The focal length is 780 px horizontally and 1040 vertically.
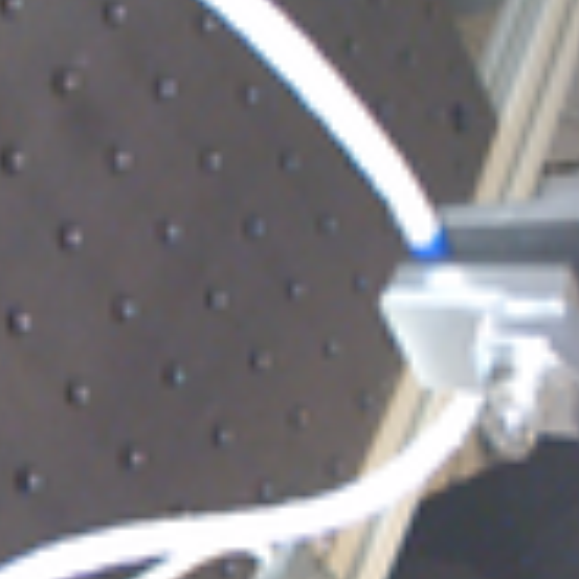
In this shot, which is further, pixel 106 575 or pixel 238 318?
pixel 238 318

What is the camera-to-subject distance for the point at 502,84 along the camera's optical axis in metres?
0.405

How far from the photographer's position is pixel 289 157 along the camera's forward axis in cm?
27.4

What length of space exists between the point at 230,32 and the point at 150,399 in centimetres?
9.5

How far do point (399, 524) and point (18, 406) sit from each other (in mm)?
178

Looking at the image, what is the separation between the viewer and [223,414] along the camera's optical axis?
25.5 centimetres

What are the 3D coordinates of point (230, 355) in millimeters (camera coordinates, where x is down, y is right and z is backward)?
(16, -19, -256)

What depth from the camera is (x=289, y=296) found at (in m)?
0.274

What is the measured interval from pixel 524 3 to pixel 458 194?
0.146m

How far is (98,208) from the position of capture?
0.737ft

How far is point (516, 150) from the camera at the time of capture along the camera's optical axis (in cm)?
39.5

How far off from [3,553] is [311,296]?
127mm

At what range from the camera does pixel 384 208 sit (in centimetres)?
30.4

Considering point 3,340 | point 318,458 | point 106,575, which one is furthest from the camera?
point 318,458

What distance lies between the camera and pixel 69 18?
0.711 ft

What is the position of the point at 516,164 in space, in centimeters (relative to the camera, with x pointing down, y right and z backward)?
(-4.9, 11.9, -39.5)

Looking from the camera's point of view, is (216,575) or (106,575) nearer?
(106,575)

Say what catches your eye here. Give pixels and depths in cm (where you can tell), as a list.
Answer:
- cable (238,10)
- black pegboard (54,304): 21.5 cm
